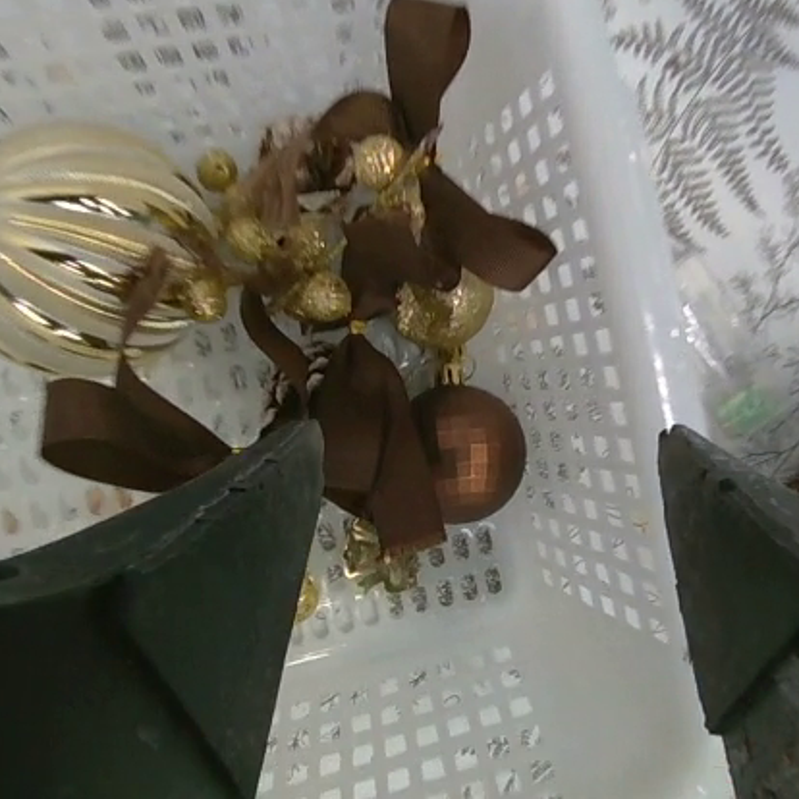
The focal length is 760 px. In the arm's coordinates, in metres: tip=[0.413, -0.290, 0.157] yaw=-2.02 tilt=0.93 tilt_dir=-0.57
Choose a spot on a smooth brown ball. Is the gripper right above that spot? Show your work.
Smooth brown ball: at (469, 431)
Going straight down, the gripper lands at: (444, 418)
Offset right in the picture: about 0.008 m
Offset up in the picture: about -0.004 m
Picture right, in the arm's axes = (cos(yaw), sin(yaw)) = (cos(-2.02), sin(-2.02)) = (-0.434, -0.901)
Picture up, in the arm's axes = (-sin(yaw), cos(yaw)) = (0.901, -0.434)
Move = offset right * picture right + offset up * picture up = 0.008 * (-0.434, -0.901) + (-0.004) * (0.901, -0.434) = (-0.007, -0.005) m
Target = tip + move = (0.413, -0.290) + (-0.007, -0.005) = (0.406, -0.295) m
Distance to move = sqrt((-0.007)^2 + (-0.005)^2) = 0.009 m
Lined up (within 0.02 m)? 0.009 < 0.02, so yes
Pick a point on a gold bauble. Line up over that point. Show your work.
Gold bauble: at (431, 317)
Going straight down, the gripper lands at: (444, 418)
Offset right in the picture: about -0.004 m
Offset up in the picture: about 0.034 m
Picture right, in the arm's axes = (cos(yaw), sin(yaw)) = (cos(-2.02), sin(-2.02)) = (-0.434, -0.901)
Picture up, in the arm's axes = (-sin(yaw), cos(yaw)) = (0.901, -0.434)
Move = offset right * picture right + offset up * picture up = -0.004 * (-0.434, -0.901) + 0.034 * (0.901, -0.434) = (0.032, -0.011) m
Target = tip + move = (0.413, -0.290) + (0.032, -0.011) = (0.445, -0.301) m
Distance to move = sqrt(0.032^2 + (-0.011)^2) = 0.034 m
Lined up already (within 0.02 m)? 0.034 >= 0.02, so no
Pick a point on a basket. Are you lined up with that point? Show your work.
Basket: at (182, 18)
Going straight down, the gripper lands at: (444, 418)
Offset right in the picture: about -0.075 m
Offset up in the picture: about 0.110 m
Picture right, in the arm's axes = (cos(yaw), sin(yaw)) = (cos(-2.02), sin(-2.02)) = (-0.434, -0.901)
Picture up, in the arm's axes = (-sin(yaw), cos(yaw)) = (0.901, -0.434)
Move = offset right * picture right + offset up * picture up = -0.075 * (-0.434, -0.901) + 0.110 * (0.901, -0.434) = (0.132, 0.020) m
Target = tip + move = (0.413, -0.290) + (0.132, 0.020) = (0.545, -0.270) m
Distance to move = sqrt(0.132^2 + 0.020^2) = 0.134 m
Lined up (within 0.02 m)? 0.134 >= 0.02, so no
